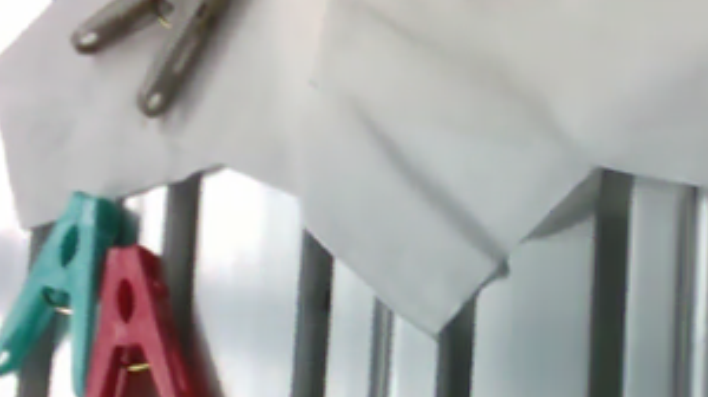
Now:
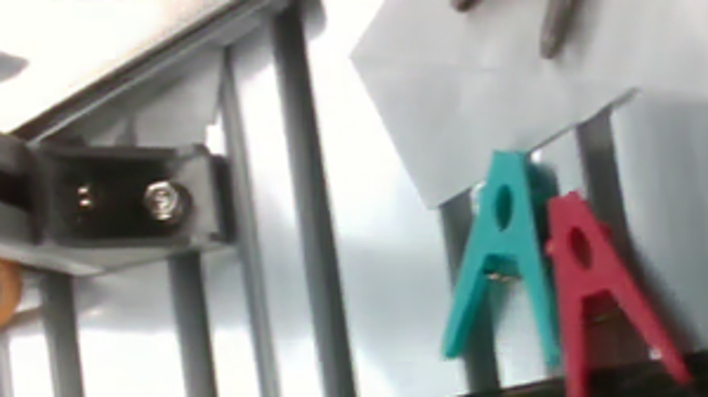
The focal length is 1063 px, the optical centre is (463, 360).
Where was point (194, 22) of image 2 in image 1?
out of view
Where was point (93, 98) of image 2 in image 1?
out of view
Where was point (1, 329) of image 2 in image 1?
out of view
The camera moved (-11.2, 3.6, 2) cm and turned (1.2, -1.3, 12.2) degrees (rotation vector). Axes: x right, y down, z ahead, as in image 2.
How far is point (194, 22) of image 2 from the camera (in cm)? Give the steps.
In image 1: out of view, so can't triangulate
Depth by eye ~ 28.6 cm
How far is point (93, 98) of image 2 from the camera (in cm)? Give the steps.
In image 1: out of view, so can't triangulate
Depth by eye ~ 29.3 cm
